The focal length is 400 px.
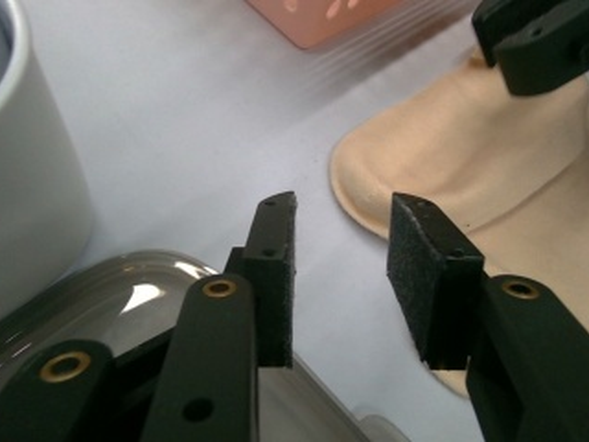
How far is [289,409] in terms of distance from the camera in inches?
5.00

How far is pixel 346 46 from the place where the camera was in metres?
0.21

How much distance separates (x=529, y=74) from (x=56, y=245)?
0.15 meters

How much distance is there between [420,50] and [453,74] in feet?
0.08

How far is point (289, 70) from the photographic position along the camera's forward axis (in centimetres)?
19.5

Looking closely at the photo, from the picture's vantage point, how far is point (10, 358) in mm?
119

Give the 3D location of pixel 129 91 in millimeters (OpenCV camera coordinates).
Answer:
(-71, -56, 173)

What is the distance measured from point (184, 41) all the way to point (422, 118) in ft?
0.39

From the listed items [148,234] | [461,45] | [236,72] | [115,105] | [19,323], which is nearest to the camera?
[19,323]

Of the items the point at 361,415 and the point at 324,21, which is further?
the point at 324,21

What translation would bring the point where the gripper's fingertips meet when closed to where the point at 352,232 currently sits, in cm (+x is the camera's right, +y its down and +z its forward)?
(1.1, 0.3, 5.1)

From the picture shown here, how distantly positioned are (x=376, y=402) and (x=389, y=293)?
40 mm

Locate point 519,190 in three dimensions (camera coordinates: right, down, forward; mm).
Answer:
(104, -14, 182)

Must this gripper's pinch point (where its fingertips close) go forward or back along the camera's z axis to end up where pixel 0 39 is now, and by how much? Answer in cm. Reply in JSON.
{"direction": "back", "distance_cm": 3.1}

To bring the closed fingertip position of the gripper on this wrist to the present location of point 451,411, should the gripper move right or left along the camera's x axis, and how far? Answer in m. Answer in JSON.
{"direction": "right", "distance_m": 0.043}

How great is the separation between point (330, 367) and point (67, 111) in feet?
0.47

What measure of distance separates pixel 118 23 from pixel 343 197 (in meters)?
0.13

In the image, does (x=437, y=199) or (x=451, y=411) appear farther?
(x=437, y=199)

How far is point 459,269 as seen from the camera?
2.72 inches

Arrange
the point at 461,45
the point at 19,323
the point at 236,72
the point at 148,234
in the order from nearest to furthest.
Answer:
1. the point at 19,323
2. the point at 148,234
3. the point at 236,72
4. the point at 461,45

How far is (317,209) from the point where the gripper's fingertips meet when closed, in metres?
0.05

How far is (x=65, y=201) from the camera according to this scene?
0.12m

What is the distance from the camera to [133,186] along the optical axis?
154 millimetres

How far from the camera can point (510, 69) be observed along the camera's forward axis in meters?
0.12

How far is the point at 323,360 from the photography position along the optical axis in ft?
0.46

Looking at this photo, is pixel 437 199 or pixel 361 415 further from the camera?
pixel 437 199

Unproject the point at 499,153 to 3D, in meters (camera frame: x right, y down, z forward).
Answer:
(0.097, -0.032, 0.185)
